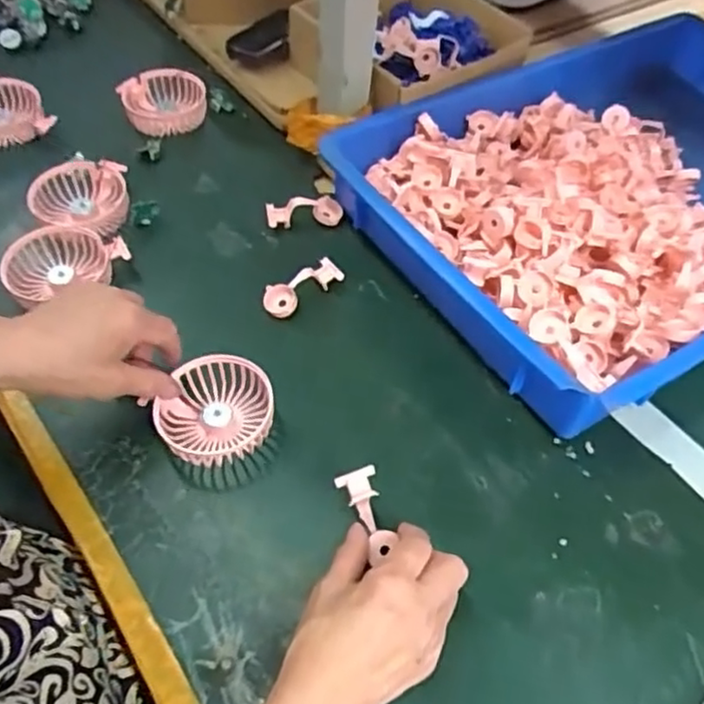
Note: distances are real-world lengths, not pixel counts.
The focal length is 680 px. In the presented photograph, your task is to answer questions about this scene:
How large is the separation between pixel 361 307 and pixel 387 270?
0.164ft

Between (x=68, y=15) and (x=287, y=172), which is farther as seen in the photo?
(x=68, y=15)

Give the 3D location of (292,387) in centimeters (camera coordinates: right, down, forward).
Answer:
(-5.0, 3.0, 56.6)

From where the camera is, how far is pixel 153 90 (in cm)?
77.1

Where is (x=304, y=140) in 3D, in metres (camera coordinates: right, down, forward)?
(-0.048, -0.217, 0.692)

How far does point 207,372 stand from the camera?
545 millimetres

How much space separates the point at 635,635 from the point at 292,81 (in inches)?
25.36

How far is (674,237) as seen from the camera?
577 millimetres

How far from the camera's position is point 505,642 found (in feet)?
1.477

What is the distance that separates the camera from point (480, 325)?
0.538 meters

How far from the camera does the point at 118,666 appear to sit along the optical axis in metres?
0.502

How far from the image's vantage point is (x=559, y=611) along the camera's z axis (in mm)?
463

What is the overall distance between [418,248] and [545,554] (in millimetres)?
261

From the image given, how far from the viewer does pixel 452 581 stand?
16.78 inches

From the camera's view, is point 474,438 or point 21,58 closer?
point 474,438

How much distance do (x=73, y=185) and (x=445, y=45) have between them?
0.424m

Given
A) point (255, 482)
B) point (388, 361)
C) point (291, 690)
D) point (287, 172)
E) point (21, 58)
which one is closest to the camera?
point (291, 690)

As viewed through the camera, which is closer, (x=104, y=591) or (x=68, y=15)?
(x=104, y=591)

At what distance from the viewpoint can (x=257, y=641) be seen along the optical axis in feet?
1.472

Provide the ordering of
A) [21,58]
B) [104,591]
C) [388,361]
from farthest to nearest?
[21,58] → [388,361] → [104,591]

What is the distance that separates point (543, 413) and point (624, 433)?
72mm

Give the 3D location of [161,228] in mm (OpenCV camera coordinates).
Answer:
(-185, -120, 657)

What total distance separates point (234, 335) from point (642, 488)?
354mm
